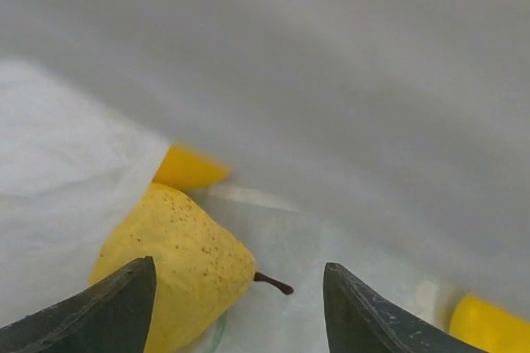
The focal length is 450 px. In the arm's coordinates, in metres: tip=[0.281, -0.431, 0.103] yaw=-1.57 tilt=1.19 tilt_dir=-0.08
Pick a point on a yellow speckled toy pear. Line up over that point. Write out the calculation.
Yellow speckled toy pear: pixel (175, 261)
Where the gripper would land: (225, 285)
Error right in the picture ≈ -0.021 m
Error up in the picture ≈ 0.008 m
Picture right, in the arm's axes = (cos(yaw), sin(yaw)) = (cos(-1.57), sin(-1.57)) = (0.001, -1.000)
Picture up, in the arm's axes = (-sin(yaw), cos(yaw)) = (1.000, 0.001)
Move = error right × picture right + error up × picture up = -0.021 × (0.001, -1.000) + 0.008 × (1.000, 0.001) = (0.008, 0.021) m
New position = tip + move = (0.281, -0.431) + (0.008, 0.021) = (0.289, -0.410) m
Length of the move = √(0.008² + 0.021²) = 0.022 m
Lined up to begin with (within 0.02 m)? 0.022 ≥ 0.02, so no
